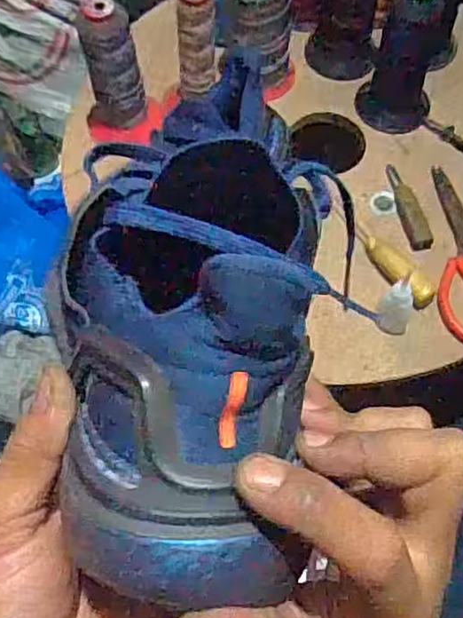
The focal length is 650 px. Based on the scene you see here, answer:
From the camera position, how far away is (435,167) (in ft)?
2.248

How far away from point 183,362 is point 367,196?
1.698 ft

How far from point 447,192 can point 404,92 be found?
120mm

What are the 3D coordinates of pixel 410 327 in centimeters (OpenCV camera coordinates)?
(16.8, 1.7, 60.4)

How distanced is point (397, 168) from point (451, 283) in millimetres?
145

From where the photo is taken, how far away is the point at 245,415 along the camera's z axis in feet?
0.654

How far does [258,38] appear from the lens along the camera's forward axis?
0.675 metres

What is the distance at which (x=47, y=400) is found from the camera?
23.1cm

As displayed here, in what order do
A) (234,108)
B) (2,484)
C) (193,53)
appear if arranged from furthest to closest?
(193,53), (234,108), (2,484)

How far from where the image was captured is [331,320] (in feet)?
1.983

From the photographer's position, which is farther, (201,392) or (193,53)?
(193,53)

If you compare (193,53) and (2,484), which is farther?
(193,53)

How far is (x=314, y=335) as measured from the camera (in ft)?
1.954

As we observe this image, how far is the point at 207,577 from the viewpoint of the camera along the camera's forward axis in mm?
191

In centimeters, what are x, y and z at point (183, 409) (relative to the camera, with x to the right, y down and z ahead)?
(-1.4, 3.0, 19.4)

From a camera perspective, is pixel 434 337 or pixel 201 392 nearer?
pixel 201 392

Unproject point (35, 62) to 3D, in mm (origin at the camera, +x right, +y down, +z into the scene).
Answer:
(-288, -361, 1056)

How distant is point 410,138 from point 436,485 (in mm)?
566

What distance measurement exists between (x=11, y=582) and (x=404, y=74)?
2.112ft

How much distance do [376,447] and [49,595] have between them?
5.14 inches

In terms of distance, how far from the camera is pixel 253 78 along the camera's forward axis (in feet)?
1.984

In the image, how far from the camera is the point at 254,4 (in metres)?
0.660

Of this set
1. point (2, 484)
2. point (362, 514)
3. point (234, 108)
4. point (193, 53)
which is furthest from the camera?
point (193, 53)
